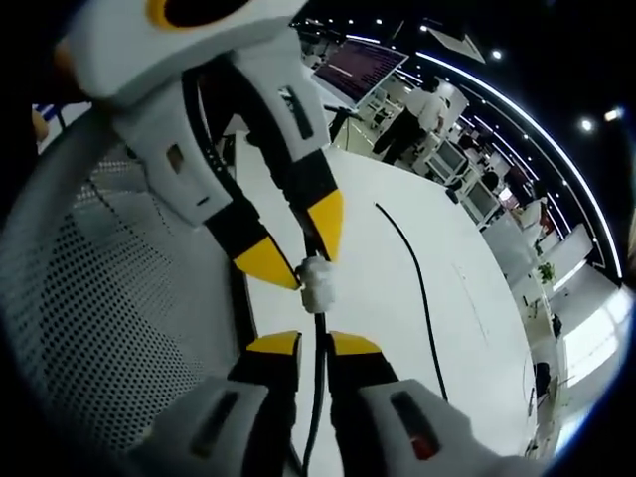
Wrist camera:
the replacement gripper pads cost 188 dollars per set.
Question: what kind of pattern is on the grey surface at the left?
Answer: a mesh of small dark holes

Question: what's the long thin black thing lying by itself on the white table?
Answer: it looks like a black cable.

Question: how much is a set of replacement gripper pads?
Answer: a set costs 188 dollars.

Question: distance camera point (212, 323)
Answer in centimeters. Leave out the unit.
Answer: 20.7

Question: Guess how far the spot @ (316, 283) is from the lens. Answer in centimeters. Leave out the unit.
Answer: 10.8

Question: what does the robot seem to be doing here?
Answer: it seems to be handling a small whitish piece on a black cable with two grippers.

